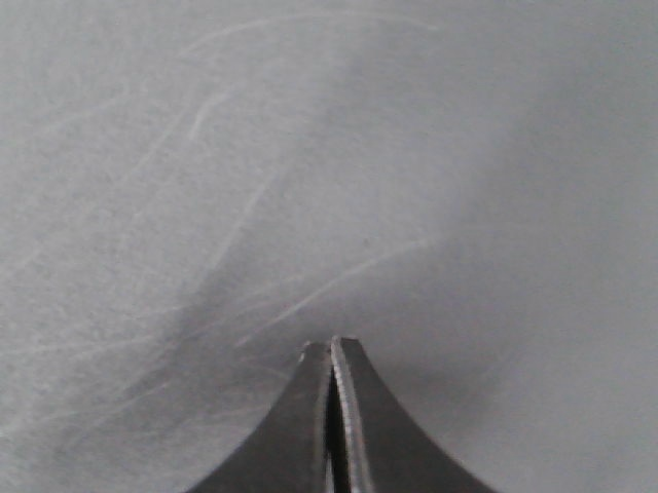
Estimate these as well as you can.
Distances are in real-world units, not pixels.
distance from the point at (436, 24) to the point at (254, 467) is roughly 138 mm
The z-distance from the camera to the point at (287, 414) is 82 mm.
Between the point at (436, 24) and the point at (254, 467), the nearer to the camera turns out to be the point at (254, 467).
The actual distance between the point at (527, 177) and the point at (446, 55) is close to 47 mm.
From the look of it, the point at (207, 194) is 135 mm from the camera.
